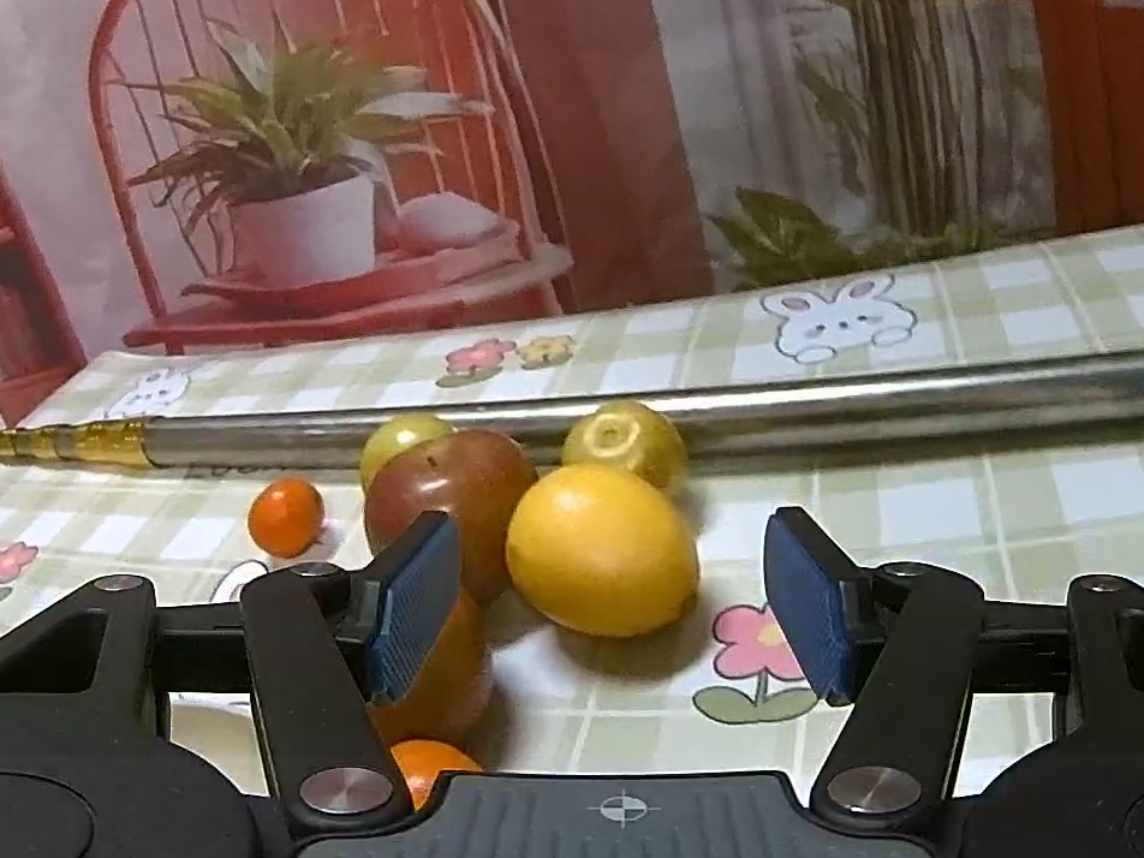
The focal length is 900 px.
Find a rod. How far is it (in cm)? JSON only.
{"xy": [937, 407], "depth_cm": 32.3}
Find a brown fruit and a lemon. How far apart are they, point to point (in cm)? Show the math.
Brown fruit: at (476, 477), depth: about 30.1 cm
Lemon: at (603, 559), depth: about 26.5 cm
Difference across the image: about 4.8 cm
Depth difference = 30.1 - 26.5 = 3.6 cm
Distance = sqrt(difference across the image^2 + depth difference^2) = sqrt(4.8^2 + 3.6^2) = 6.0 cm
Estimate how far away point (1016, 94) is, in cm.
61.4
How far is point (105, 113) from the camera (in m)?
0.71
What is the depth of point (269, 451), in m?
0.43
